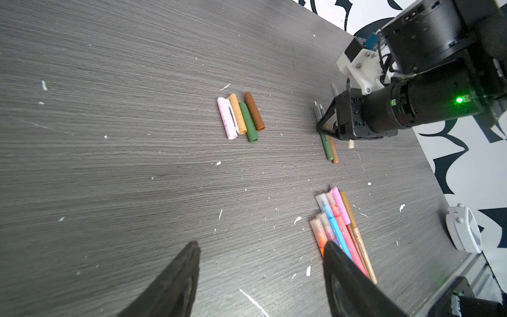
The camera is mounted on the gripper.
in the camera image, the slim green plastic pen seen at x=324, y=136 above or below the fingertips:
Above
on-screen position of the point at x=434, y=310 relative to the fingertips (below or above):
Below
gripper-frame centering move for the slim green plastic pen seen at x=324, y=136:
13.0 cm right, then 4.3 cm down
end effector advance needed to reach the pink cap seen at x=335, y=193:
17.2 cm
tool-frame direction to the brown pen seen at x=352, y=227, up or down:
Down
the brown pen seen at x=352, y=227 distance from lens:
28.8 cm
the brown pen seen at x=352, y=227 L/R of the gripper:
Right
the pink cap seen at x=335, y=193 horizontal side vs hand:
Right
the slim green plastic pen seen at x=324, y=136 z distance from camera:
34.4 cm
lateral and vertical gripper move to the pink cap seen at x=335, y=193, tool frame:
12.8 cm right, then 10.3 cm down
